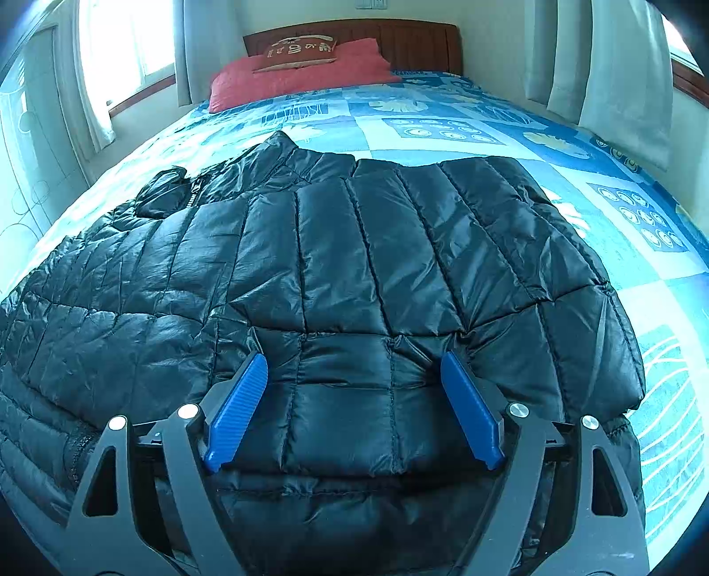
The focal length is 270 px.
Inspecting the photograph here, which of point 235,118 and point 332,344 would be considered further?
point 235,118

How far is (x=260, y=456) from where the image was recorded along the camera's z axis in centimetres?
8.1

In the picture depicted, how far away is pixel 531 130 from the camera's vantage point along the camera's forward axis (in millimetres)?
396

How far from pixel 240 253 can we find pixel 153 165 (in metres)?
0.529

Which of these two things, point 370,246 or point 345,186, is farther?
point 345,186

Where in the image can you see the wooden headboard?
(416,40)

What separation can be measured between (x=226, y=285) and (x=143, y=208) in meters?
0.180

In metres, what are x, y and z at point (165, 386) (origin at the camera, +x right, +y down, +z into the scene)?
(-0.082, 0.042, 0.092)

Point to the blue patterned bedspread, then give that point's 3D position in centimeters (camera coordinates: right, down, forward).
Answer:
(443, 129), at (13.7, -24.5, 35.1)

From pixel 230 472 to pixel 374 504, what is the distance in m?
0.055

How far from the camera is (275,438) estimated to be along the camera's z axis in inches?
3.39

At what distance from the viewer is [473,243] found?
135 mm

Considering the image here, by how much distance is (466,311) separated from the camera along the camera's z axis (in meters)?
0.113

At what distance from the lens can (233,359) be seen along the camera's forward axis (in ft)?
0.346

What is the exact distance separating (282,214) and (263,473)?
145 mm

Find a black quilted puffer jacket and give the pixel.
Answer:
(336,275)

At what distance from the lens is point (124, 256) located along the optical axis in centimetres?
14.7

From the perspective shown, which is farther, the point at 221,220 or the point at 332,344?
the point at 221,220

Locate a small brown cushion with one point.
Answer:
(297, 53)

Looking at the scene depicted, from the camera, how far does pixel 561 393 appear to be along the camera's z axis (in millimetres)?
78

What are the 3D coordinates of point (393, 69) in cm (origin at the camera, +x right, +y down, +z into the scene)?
(20.2, -111.6, 104.3)
